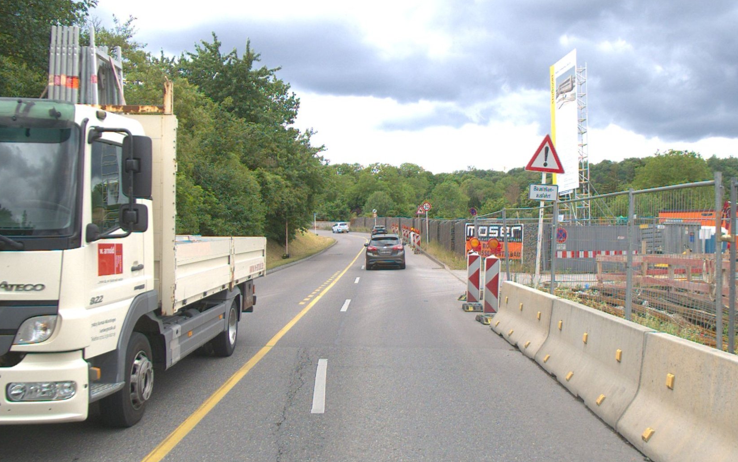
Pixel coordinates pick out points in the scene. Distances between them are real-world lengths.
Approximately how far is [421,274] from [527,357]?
1859 centimetres

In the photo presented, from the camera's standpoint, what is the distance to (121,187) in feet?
18.4

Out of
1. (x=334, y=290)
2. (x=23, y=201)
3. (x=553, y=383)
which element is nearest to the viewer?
(x=23, y=201)

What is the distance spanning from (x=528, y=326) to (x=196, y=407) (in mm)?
5684

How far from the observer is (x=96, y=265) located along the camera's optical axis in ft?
17.4

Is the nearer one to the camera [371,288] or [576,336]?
[576,336]

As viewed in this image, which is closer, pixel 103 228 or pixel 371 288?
pixel 103 228

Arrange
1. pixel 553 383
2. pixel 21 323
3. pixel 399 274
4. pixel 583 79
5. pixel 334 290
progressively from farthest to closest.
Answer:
pixel 583 79, pixel 399 274, pixel 334 290, pixel 553 383, pixel 21 323

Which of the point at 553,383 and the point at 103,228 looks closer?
the point at 103,228

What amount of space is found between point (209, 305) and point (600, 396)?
14.8 ft

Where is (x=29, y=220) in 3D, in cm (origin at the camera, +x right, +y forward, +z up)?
(-308, 656, 9)

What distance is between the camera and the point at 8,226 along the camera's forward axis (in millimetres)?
5339

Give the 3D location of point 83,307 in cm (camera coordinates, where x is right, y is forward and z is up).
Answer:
(-208, 525, -53)

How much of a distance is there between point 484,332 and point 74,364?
26.8 feet

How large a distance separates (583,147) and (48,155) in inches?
1057

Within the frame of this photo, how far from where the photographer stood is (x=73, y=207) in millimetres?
6276

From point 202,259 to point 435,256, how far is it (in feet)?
109

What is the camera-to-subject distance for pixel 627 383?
6.41m

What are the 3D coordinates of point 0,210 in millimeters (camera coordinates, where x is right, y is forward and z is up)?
(-3305, 6499, 171)

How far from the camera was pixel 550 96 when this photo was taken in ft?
108

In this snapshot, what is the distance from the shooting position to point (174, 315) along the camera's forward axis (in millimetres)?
7025

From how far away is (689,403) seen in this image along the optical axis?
516cm

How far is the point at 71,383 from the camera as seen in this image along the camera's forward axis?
5.36m
